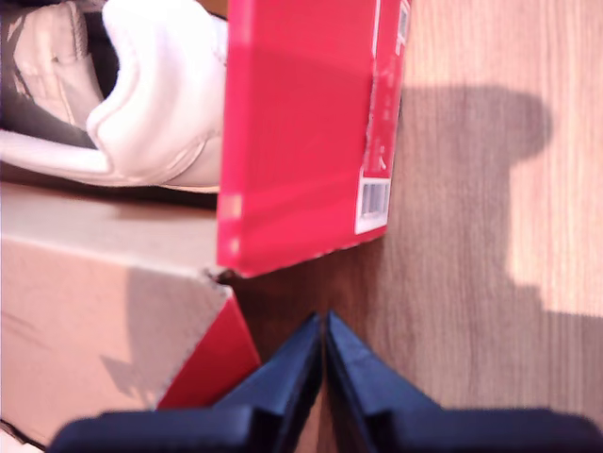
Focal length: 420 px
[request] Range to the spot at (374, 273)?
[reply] 0.19 m
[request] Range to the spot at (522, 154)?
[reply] 0.16 m
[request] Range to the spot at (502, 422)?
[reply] 0.05 m
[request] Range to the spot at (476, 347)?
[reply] 0.18 m
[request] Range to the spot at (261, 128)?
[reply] 0.09 m
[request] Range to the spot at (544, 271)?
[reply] 0.16 m
